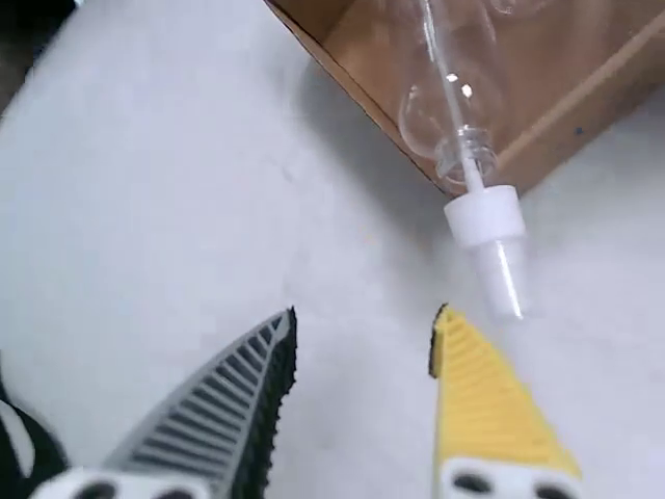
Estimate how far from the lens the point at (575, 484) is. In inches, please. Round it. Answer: 3 inches.
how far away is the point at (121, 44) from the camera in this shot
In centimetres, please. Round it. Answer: 32 centimetres.
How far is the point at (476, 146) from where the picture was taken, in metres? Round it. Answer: 0.14 metres.
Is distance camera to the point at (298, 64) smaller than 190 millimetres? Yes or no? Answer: No.
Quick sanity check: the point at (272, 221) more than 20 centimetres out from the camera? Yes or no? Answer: Yes.
